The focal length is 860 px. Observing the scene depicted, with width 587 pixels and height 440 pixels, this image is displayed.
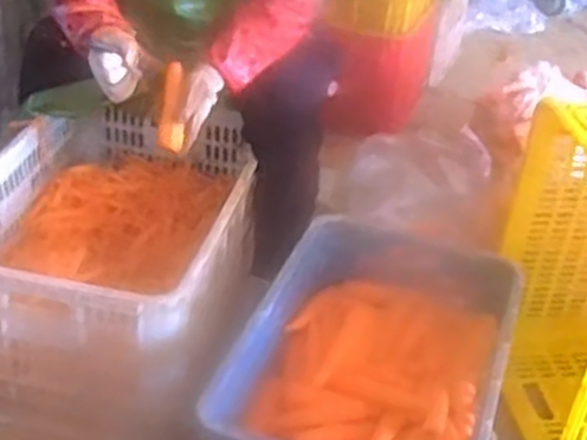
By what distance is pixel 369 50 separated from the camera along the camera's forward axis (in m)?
2.162

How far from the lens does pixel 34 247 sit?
1504mm

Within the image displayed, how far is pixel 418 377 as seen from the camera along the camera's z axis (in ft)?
4.414

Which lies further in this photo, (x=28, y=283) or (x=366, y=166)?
(x=366, y=166)

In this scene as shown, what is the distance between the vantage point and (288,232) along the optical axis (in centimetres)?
152.0

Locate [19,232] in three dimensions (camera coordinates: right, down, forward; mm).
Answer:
(-475, 21, 1511)

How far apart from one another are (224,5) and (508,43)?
151.7 cm

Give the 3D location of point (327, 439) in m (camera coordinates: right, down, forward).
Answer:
(0.049, 0.313, 1.232)

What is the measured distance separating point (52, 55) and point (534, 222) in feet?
3.082

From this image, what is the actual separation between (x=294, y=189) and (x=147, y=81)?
0.380 m

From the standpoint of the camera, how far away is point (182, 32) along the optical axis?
160.0cm

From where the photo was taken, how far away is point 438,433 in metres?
1.248

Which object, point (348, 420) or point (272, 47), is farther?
point (272, 47)

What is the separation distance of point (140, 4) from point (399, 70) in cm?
84.4

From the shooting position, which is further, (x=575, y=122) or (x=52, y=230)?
(x=52, y=230)

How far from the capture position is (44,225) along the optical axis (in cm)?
153.9

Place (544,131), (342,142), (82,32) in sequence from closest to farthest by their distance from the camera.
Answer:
(544,131) < (82,32) < (342,142)

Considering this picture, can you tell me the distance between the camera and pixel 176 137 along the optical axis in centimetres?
146.4

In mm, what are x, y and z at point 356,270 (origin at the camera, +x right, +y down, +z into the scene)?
(110, 87, 1490)

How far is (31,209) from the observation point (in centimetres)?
154.9

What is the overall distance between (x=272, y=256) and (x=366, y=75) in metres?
0.809

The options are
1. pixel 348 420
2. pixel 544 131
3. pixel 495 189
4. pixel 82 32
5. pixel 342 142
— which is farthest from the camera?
pixel 342 142

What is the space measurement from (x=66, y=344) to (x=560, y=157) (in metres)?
0.879
